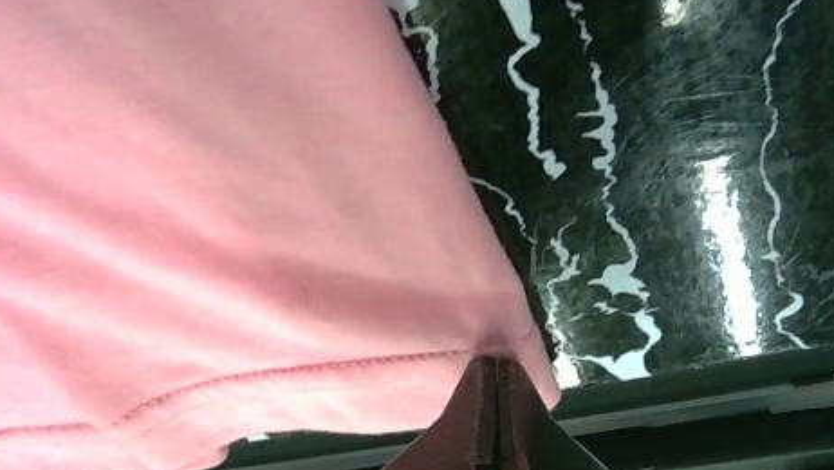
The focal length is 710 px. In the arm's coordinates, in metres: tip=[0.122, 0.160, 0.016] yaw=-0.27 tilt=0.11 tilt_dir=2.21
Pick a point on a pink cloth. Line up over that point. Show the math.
Pink cloth: pixel (206, 234)
Where the gripper would land: (499, 355)
Gap right in the picture: about -0.053 m
Gap up in the picture: about 0.035 m
Picture right, in the arm's axes = (cos(yaw), sin(yaw)) = (cos(-0.27), sin(-0.27)) = (0.964, -0.267)
Picture up, in the arm's axes = (-sin(yaw), cos(yaw)) = (0.267, 0.964)
Move = gap right * picture right + gap up * picture up = -0.053 * (0.964, -0.267) + 0.035 * (0.267, 0.964) = (-0.042, 0.048) m
New position = tip + move = (0.122, 0.160) + (-0.042, 0.048) = (0.080, 0.208) m
Distance to move = sqrt((-0.042)^2 + 0.048^2) = 0.064 m
Lined up already (within 0.02 m)? 0.064 >= 0.02, so no
